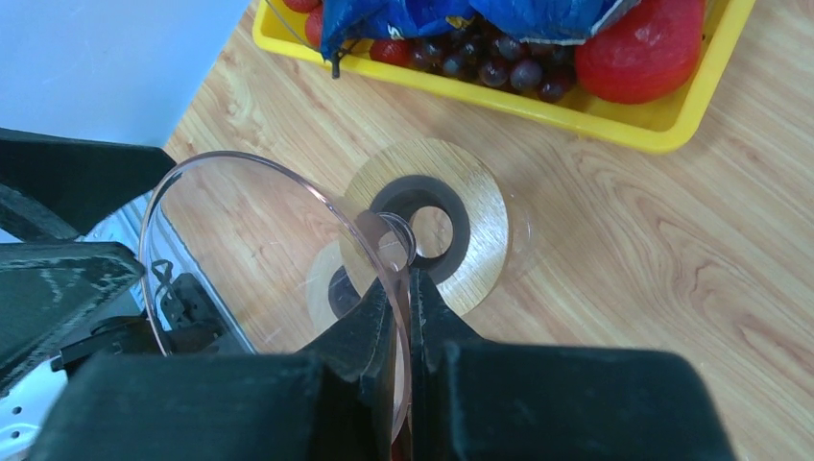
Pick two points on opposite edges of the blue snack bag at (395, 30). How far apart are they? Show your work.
True size ~ 9.3 cm
Edge pixels: (323, 30), (451, 30)
Size in the image = 451 - 323 = 128 px
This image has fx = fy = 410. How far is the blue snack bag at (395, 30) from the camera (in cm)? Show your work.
Depth = focal length * true size / size in the image = 410 * 9.3 / 128 = 29.8 cm
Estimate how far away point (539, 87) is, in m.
0.277
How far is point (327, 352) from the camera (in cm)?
7.7
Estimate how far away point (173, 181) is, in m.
0.148
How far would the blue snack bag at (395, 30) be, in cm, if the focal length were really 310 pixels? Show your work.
Depth = focal length * true size / size in the image = 310 * 9.3 / 128 = 22.5 cm
